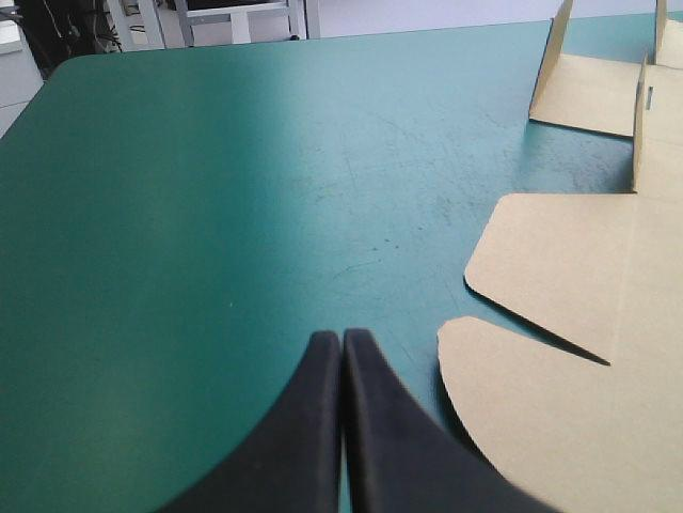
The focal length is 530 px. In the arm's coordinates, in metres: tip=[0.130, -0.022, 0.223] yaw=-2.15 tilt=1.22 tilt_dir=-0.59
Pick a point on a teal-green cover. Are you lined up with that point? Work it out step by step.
Teal-green cover: at (213, 214)
Where the gripper would land if lowered vertically: below the image
Error right in the image ≈ -0.098 m
Error up in the image ≈ 0.275 m
Image right, in the arm's axes = (cos(yaw), sin(yaw)) = (cos(-2.15), sin(-2.15)) = (-0.547, -0.837)
Image up, in the arm's axes = (-sin(yaw), cos(yaw)) = (0.837, -0.547)
Move = error right × image right + error up × image up = -0.098 × (-0.547, -0.837) + 0.275 × (0.837, -0.547) = (0.284, -0.068) m
Target = tip + move = (0.130, -0.022) + (0.284, -0.068) = (0.414, -0.090) m
Distance to move = √(0.284² + (-0.068)²) = 0.292 m
Lined up (within 0.02 m)? 0.292 ≥ 0.02, so no
